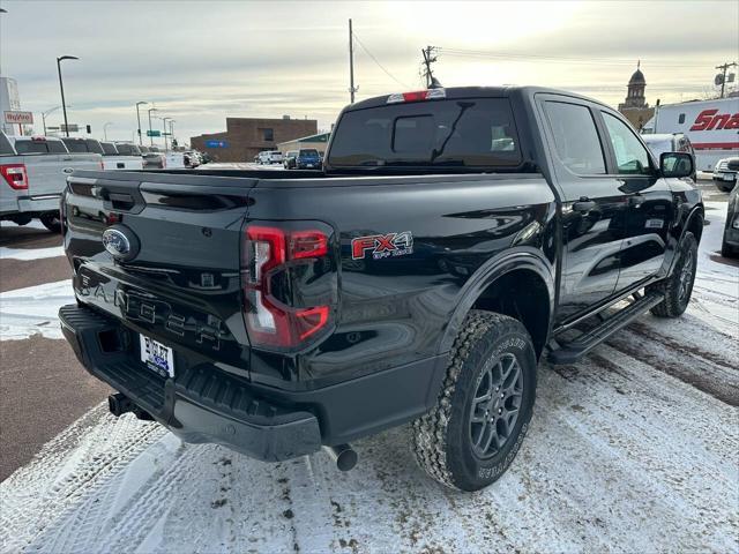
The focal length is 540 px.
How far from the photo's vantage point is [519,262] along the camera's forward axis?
2.73 meters

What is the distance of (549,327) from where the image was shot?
3.12 metres

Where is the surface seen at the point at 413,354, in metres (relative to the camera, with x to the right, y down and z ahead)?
(0.18, 0.32, 2.19)

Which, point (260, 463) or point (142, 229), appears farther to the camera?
point (260, 463)

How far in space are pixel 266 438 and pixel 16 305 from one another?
5.44 metres

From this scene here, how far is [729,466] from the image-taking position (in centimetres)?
295

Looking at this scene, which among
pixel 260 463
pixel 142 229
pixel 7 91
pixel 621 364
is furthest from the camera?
pixel 7 91

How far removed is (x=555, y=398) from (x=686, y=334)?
83.0 inches

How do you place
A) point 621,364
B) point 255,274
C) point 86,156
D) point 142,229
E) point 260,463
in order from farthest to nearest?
1. point 86,156
2. point 621,364
3. point 260,463
4. point 142,229
5. point 255,274

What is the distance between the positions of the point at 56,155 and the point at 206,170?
24.6 ft

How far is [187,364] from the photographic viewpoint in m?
2.24

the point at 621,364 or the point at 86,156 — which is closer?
the point at 621,364

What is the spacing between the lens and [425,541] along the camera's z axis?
240cm

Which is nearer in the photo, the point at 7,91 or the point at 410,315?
the point at 410,315

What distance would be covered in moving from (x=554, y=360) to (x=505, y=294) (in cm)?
57

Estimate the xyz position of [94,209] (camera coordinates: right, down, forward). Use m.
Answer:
(-1.33, -0.33, 2.61)

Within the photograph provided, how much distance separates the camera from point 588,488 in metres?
2.75

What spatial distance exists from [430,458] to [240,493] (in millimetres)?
983

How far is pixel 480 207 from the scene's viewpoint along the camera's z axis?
2.51 meters

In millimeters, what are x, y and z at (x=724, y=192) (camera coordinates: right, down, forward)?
(12702, -3036, 19344)

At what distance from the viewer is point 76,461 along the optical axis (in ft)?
9.93

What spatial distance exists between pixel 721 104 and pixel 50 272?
30.6m

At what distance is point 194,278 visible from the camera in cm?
203
